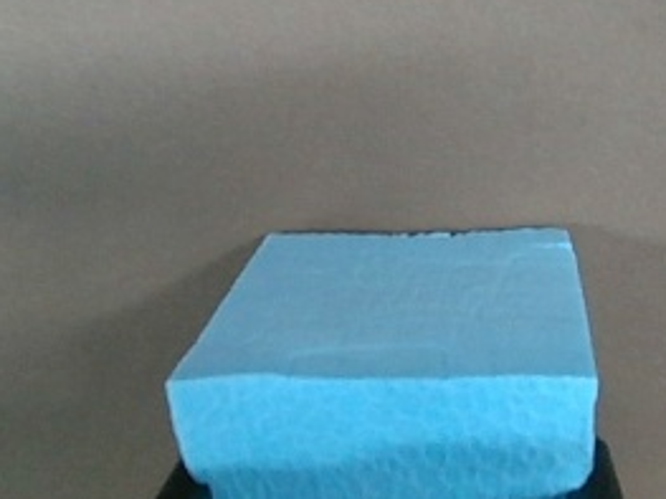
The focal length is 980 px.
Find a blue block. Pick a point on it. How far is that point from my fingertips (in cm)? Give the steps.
Where the fingertips would meet: at (397, 487), depth ≈ 16.4 cm
Blue block: at (386, 393), depth ≈ 13.6 cm
Ahead = object depth − fingertip depth = 13.6 − 16.4 = -2.8 cm
Right of the fingertips ≈ 0.0 cm
Down from the fingertips ≈ -2.3 cm
Distance = √(ahead² + right² + down²) = √((-2.8)² + 0.0² + (-2.3)²) = 3.6 cm
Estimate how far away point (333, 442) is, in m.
0.138
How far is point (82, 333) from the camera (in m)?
0.199
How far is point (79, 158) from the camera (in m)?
0.192
